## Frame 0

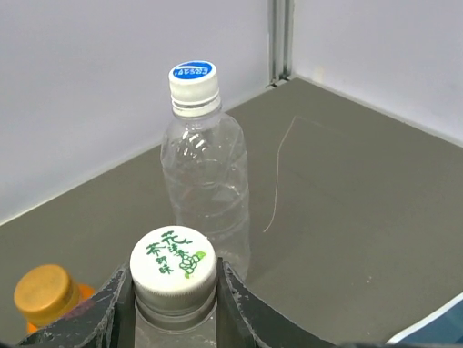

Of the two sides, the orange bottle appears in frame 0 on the left.
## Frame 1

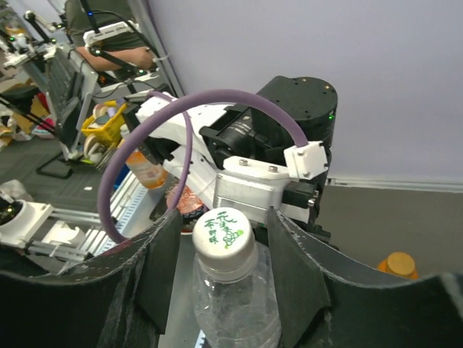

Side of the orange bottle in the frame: right.
